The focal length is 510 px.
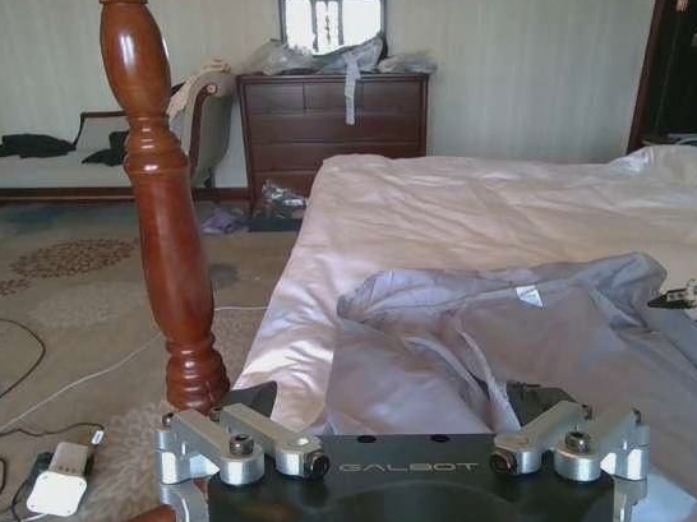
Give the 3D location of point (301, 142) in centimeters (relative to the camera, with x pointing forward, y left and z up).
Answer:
(322.1, 29.3, 75.0)

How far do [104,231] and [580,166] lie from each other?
8.910 ft

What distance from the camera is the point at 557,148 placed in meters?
3.73

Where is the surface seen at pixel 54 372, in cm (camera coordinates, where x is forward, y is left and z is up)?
(171.1, 99.4, -37.6)

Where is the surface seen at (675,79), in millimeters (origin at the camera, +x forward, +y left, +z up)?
(3365, -2235, 1239)

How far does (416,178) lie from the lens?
1.55 metres

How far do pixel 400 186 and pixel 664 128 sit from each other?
3.01 metres

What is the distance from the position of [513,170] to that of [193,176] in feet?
6.79

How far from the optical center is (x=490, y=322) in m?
0.64

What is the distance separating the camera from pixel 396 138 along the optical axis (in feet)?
10.54

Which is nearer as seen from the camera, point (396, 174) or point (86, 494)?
point (86, 494)

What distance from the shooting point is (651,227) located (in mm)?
1052

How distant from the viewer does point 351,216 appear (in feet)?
3.75

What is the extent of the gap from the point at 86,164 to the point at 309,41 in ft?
5.36

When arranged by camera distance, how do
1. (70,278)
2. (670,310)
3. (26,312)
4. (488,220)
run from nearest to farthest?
1. (670,310)
2. (488,220)
3. (26,312)
4. (70,278)

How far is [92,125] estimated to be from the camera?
11.641 ft

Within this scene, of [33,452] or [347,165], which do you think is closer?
[33,452]

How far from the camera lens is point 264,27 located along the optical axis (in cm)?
340.8

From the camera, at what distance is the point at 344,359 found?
20.24 inches

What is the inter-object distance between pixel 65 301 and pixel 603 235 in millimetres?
2151

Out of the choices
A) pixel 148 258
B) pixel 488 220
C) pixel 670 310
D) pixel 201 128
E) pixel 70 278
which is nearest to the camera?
pixel 670 310

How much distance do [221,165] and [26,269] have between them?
1.56 metres

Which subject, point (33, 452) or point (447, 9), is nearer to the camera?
point (33, 452)
